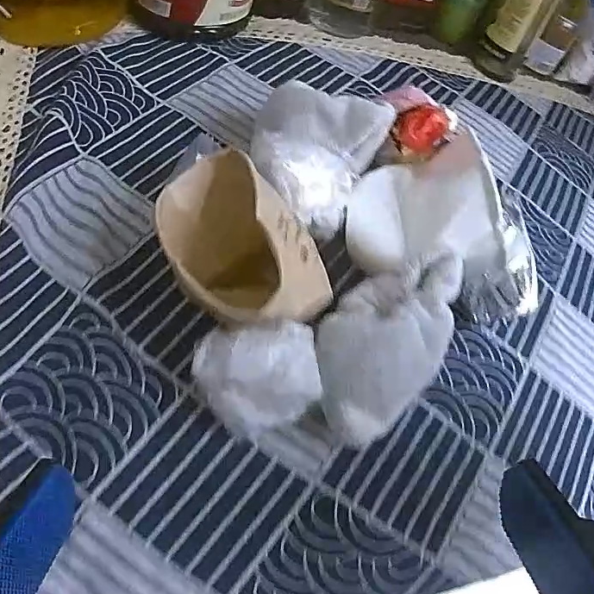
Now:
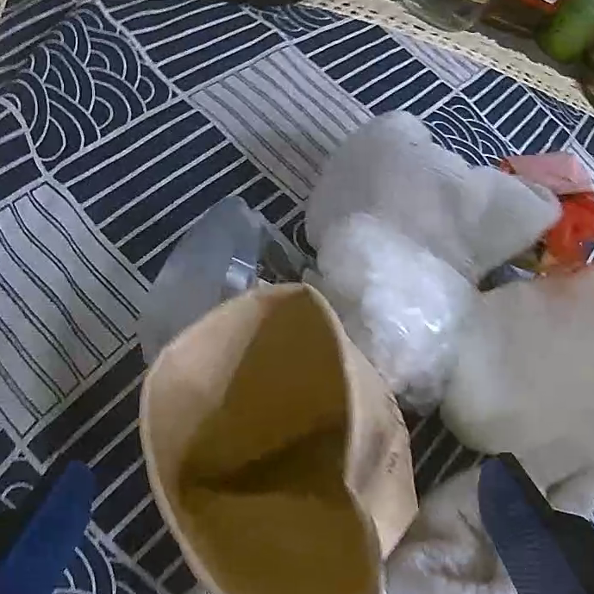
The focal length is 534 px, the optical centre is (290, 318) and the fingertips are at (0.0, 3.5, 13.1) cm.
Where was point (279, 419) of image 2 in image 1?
[232, 232]
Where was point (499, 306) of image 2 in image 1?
[376, 181]
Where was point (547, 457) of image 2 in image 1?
[418, 258]
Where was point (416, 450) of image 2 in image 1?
[331, 269]
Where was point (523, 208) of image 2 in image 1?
[368, 116]
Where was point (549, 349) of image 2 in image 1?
[413, 202]
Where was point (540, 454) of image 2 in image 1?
[412, 258]
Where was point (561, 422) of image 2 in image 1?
[425, 239]
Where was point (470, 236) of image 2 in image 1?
[341, 134]
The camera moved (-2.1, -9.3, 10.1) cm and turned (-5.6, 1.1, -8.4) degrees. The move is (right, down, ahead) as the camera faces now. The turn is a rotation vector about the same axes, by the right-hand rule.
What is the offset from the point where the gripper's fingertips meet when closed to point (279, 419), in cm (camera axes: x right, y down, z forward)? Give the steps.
Same point in image 1: (232, 232)
Lens distortion: small
With the camera's turn undone = (232, 232) rotated by (5.6, -1.1, 8.4) degrees = (238, 169)
Shift in y = 169 - 419 = -250 px
Pixels from centre = 169 - 318 = -149 px
Depth = (focal length · move down - pixels from centre · move ahead) / shift = (534 · (-9.3) - (-149) · 10.1) / (-250) = (-4966.2 - (-1504.9)) / (-250) = -3461.3 / (-250) = 13.8 cm
Right of the camera = (x - centre x) · depth / focal length = (279 - 290) · 13.8 / 534 = -0.3 cm
Down from the camera = (y - centre y) · depth / focal length = (419 - 318) · 13.8 / 534 = 2.6 cm
From the fingertips = (right, down, depth) - fingertips = (-0.3, 2.6, 13.8) - (0.0, 3.5, 13.1) = (-0.3, -0.9, 0.7) cm
Between the fingers? maybe
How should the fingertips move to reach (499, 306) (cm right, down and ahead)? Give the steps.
Same point in image 1: (376, 181)
Lens distortion: small
With the camera's turn undone = (376, 181) rotated by (5.6, -1.1, 8.4) degrees = (391, 138)
Shift in y = 138 - 306 = -168 px
Pixels from centre = 138 - 318 = -180 px
Depth = (focal length · move down - pixels from centre · move ahead) / shift = (534 · (-9.3) - (-180) · 10.1) / (-168) = (-4966.2 - (-1818)) / (-168) = -3148.2 / (-168) = 18.7 cm
Right of the camera ≈ 7.8 cm
Down from the camera ≈ -0.4 cm
From the fingertips = (right, down, depth) - fingertips = (7.8, -0.4, 18.7) - (0.0, 3.5, 13.1) = (7.8, -3.9, 5.6) cm
Between the fingers? no
